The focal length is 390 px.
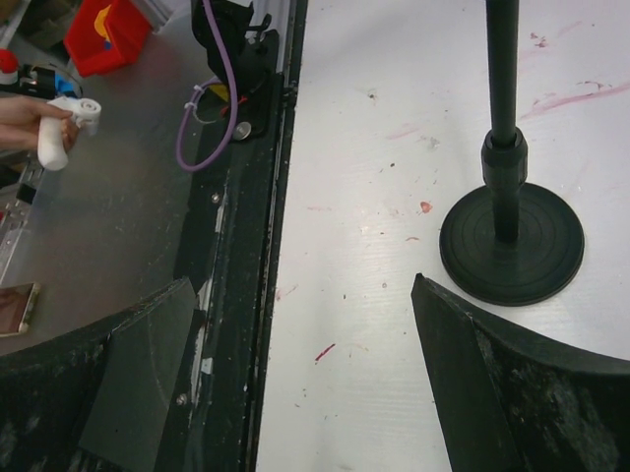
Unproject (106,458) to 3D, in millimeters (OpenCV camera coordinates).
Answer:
(-49, 51, 88)

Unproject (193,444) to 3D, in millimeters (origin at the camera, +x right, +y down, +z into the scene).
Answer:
(-122, 203, 376)

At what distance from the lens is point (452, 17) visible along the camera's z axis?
454mm

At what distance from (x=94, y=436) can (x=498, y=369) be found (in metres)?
0.09

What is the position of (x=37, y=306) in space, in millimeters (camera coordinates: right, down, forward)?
(-416, 101, 568)

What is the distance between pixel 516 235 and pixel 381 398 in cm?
17.3

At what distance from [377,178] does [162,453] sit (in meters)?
0.36

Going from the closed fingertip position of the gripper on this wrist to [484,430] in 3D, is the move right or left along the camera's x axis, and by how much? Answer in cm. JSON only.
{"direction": "right", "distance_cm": 4.4}

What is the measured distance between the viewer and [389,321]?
1.132ft

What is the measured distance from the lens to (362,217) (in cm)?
39.8

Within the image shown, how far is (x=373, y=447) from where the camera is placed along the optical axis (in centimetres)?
31.0

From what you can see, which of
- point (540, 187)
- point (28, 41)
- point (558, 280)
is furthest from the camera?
point (28, 41)

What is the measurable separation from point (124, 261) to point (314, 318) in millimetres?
304

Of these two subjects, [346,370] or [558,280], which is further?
[346,370]

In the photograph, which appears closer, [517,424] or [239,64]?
[517,424]

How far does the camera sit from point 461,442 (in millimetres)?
102

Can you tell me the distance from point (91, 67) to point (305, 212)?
1.985ft

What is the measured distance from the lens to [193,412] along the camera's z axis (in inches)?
15.34

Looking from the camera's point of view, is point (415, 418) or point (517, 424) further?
point (415, 418)

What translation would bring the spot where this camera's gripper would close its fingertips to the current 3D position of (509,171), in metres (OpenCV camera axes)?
(0.114, -0.057, 0.067)

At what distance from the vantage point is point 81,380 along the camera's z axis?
3.12 inches

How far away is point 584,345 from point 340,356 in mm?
191

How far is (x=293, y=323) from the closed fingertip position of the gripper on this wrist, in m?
0.24

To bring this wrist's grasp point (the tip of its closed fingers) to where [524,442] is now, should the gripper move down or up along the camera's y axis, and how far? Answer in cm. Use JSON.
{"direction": "down", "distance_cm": 1.9}

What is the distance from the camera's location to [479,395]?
9.0 centimetres

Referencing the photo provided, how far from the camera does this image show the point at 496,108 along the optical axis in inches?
7.24

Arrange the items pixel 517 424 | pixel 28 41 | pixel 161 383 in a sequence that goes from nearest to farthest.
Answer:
pixel 517 424 → pixel 161 383 → pixel 28 41
